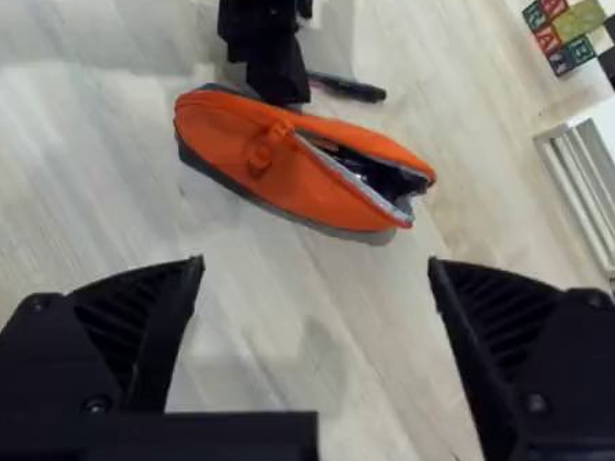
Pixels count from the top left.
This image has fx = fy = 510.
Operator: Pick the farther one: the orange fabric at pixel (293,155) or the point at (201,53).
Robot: The point at (201,53).
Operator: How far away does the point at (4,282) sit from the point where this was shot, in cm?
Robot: About 40.5 cm.
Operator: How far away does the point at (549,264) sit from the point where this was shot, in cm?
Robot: About 56.1 cm.
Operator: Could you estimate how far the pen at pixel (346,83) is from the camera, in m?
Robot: About 0.505 m.
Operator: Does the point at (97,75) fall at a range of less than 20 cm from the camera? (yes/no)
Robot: No.
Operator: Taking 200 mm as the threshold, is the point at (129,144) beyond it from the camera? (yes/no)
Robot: Yes.
